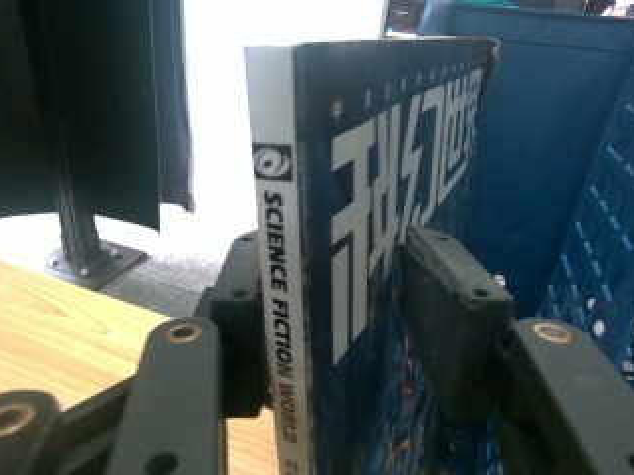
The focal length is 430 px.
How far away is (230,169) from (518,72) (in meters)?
1.767

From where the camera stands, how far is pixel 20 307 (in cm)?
38.5

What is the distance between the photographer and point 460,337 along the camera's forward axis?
7.5cm

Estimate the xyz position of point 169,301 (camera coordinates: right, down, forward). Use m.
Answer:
(-0.493, 0.215, 1.416)

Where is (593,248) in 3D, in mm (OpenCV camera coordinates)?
(118, 5, 186)

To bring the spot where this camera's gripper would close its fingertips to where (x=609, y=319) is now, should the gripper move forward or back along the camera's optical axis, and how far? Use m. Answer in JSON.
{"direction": "forward", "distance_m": 0.037}

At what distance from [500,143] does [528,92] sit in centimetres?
2.7

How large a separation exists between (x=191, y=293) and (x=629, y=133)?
4.666 ft

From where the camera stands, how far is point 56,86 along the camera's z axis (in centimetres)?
123.5

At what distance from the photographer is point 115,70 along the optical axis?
1266 millimetres

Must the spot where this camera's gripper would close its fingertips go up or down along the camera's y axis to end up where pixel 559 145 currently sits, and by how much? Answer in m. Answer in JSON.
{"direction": "up", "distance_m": 0.055}

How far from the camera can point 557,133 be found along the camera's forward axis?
0.714 feet

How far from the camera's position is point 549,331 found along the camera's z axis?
0.070 meters

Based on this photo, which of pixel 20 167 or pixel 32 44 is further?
pixel 20 167

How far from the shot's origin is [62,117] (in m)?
1.278

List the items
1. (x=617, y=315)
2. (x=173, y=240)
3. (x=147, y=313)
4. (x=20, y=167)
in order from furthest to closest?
(x=173, y=240)
(x=20, y=167)
(x=147, y=313)
(x=617, y=315)

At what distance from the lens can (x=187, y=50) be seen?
1.704m

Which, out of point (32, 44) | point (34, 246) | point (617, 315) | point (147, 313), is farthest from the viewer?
point (34, 246)

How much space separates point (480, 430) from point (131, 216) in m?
1.418

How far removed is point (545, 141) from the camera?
0.724 ft

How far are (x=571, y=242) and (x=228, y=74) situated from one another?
1702mm

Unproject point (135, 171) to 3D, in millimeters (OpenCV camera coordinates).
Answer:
(-604, -221, 1411)

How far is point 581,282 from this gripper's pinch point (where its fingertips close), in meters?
0.134

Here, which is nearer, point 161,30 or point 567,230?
point 567,230

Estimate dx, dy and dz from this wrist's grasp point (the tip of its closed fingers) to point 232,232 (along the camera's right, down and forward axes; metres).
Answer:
(-0.375, -0.030, 1.761)

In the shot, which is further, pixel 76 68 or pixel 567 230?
pixel 76 68

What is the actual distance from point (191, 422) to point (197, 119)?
1918mm
